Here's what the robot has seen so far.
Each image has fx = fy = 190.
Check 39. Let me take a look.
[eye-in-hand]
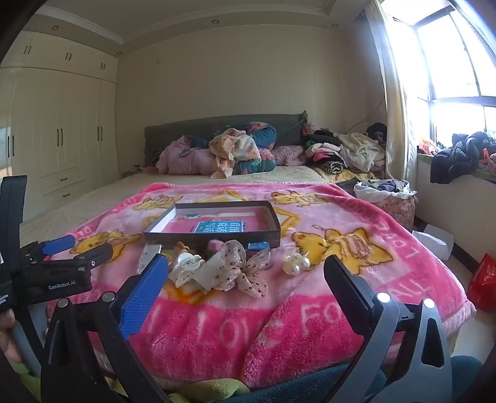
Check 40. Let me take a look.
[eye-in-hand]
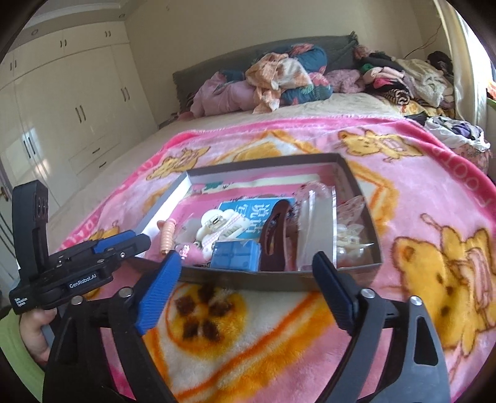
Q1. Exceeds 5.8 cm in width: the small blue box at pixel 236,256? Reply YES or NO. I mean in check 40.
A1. NO

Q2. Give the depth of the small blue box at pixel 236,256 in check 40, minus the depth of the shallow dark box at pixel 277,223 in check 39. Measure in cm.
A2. -25.3

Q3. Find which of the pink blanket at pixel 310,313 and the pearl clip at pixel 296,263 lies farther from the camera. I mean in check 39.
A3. pearl clip

